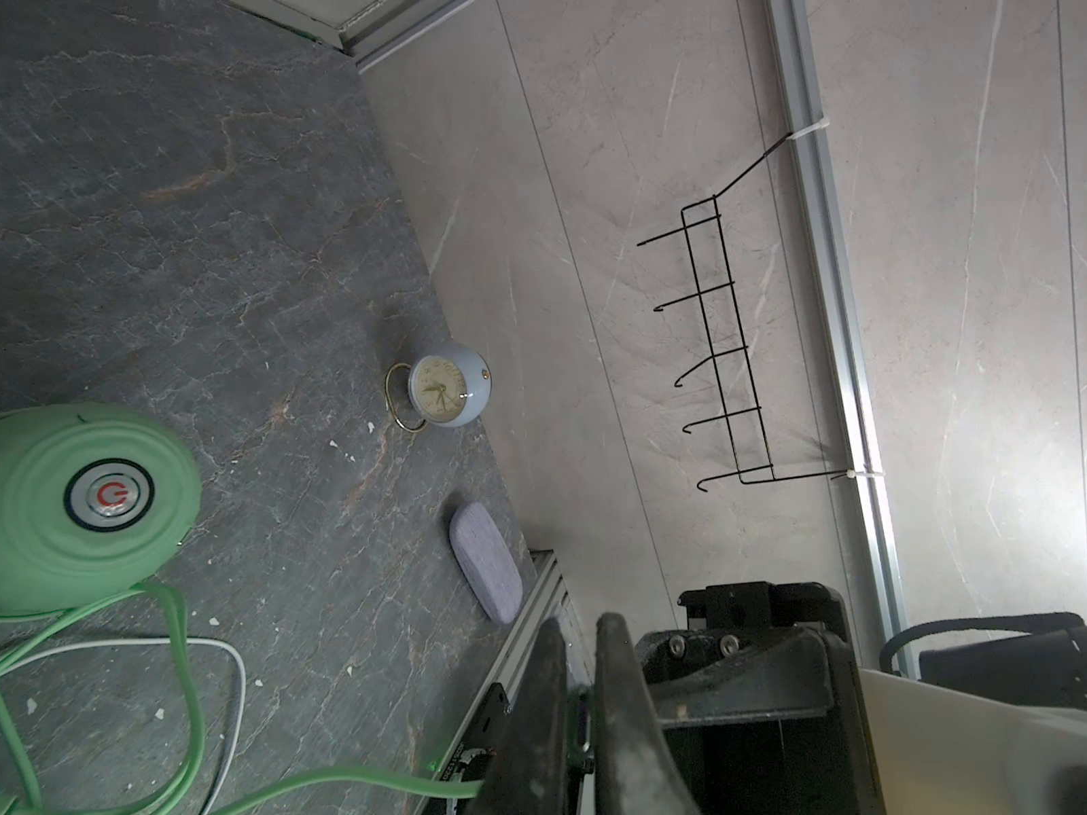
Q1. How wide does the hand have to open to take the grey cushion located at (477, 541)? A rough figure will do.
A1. 6 centimetres

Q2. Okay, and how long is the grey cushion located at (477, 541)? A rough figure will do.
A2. 16 centimetres

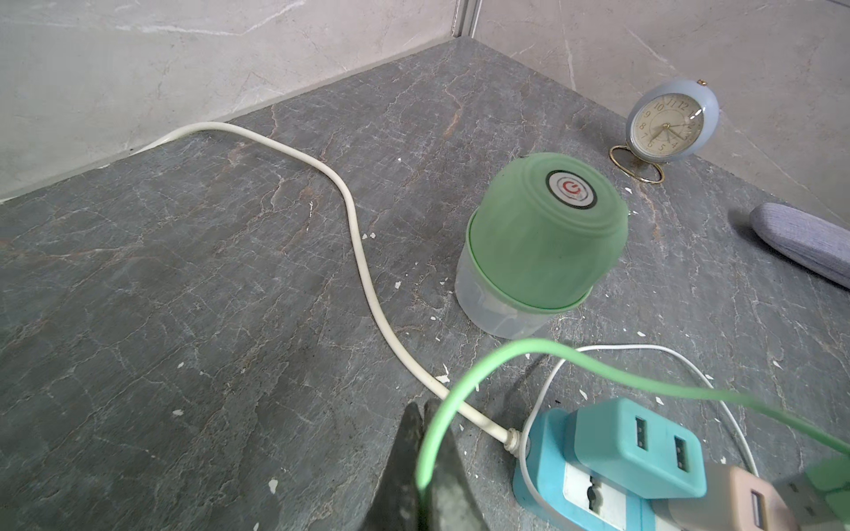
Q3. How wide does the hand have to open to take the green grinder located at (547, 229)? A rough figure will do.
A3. 8 centimetres

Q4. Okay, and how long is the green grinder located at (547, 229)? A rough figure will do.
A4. 12 centimetres

